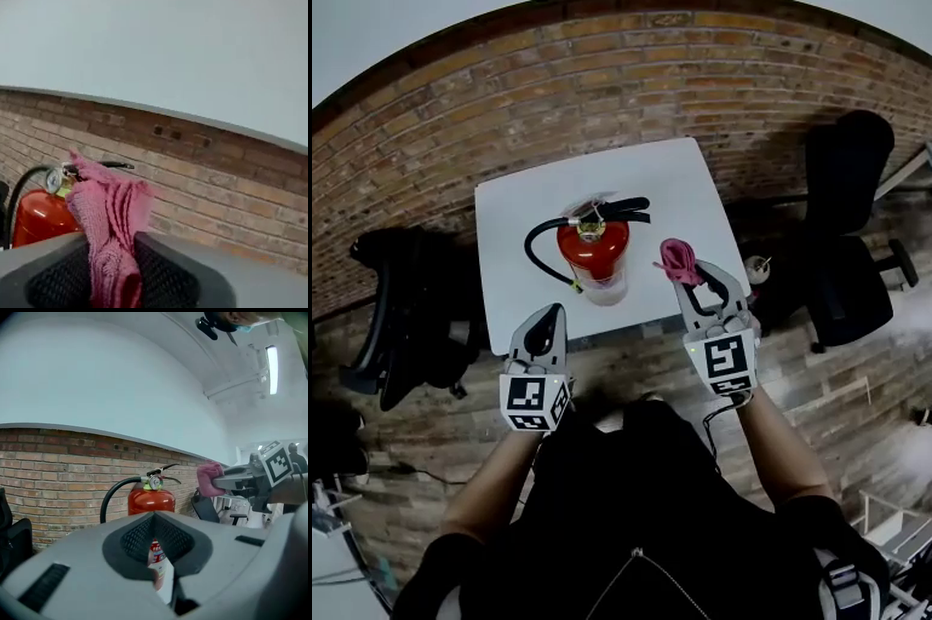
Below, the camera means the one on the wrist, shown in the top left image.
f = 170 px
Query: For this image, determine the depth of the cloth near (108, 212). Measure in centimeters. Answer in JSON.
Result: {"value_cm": 9.7}
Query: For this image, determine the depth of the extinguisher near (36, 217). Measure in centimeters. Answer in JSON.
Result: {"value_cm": 18.2}
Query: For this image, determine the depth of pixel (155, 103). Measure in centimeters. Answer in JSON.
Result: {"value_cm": 57.8}
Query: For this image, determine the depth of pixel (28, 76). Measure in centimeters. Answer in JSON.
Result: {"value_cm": 72.3}
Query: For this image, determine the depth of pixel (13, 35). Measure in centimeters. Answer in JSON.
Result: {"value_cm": 80.9}
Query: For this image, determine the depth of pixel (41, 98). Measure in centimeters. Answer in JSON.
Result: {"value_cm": 87.2}
